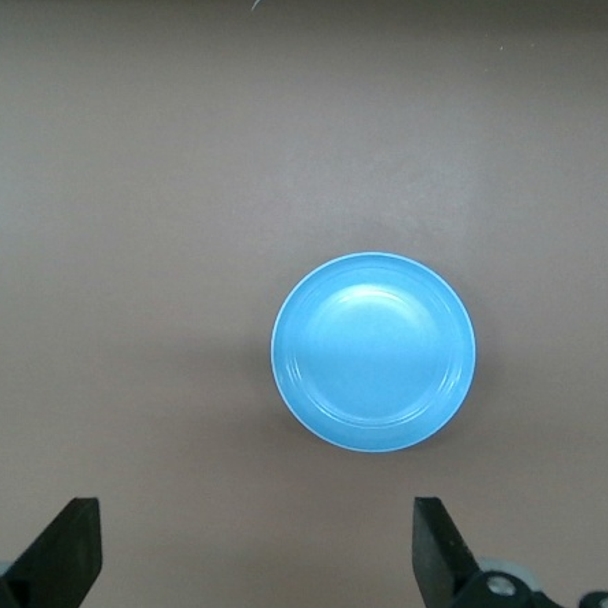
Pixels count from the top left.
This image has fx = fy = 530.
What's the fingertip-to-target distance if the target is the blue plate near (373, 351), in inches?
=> 15.0
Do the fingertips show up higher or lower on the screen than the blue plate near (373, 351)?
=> lower
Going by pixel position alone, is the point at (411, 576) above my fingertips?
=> no
